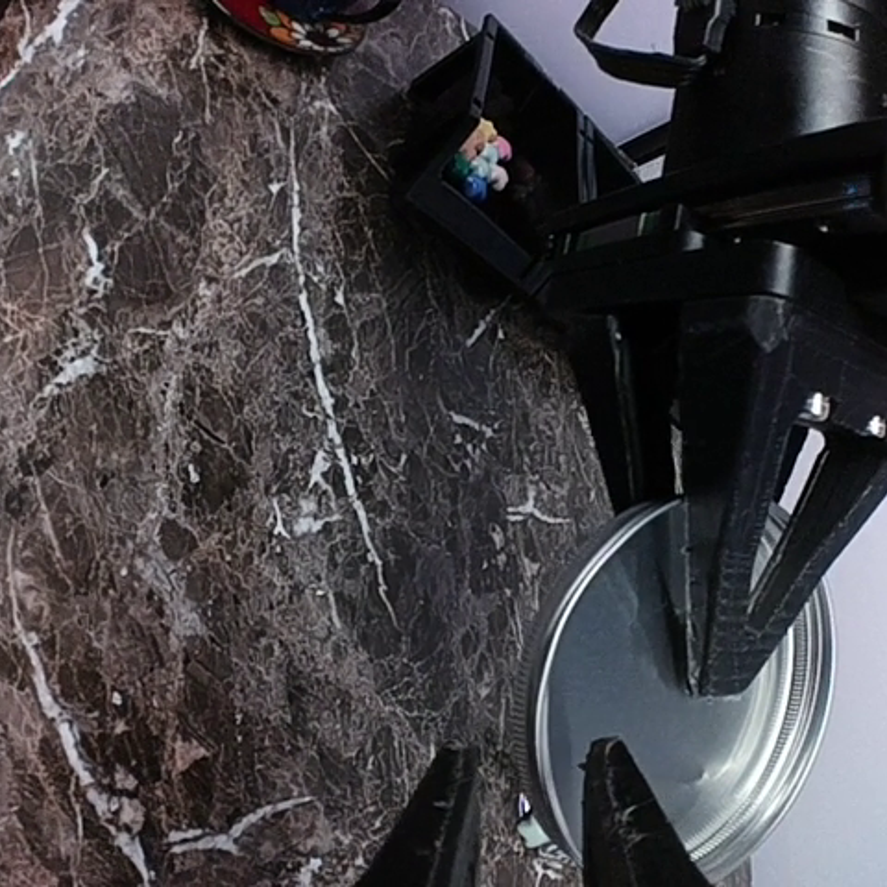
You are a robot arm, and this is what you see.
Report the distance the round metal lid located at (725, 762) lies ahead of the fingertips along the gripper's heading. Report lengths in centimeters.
About 2cm along the axis.
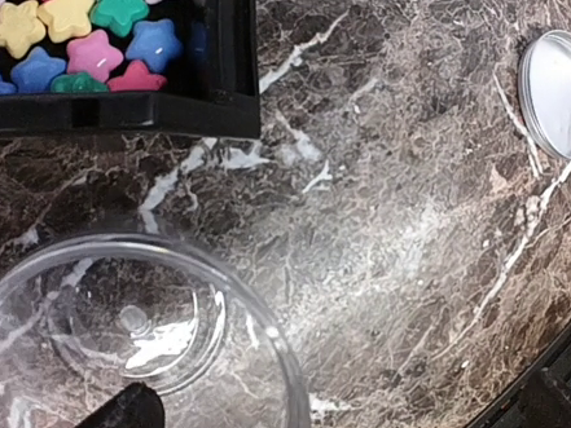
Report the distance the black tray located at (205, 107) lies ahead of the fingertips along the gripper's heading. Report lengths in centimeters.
About 6cm along the axis.
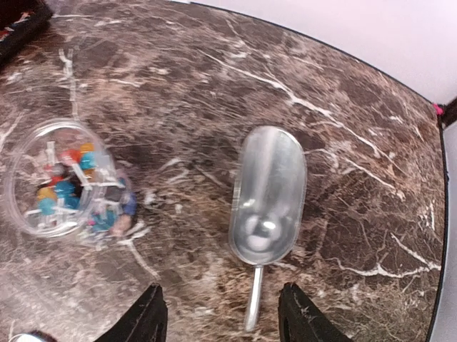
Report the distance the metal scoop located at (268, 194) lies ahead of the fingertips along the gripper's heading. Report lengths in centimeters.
About 11cm along the axis.
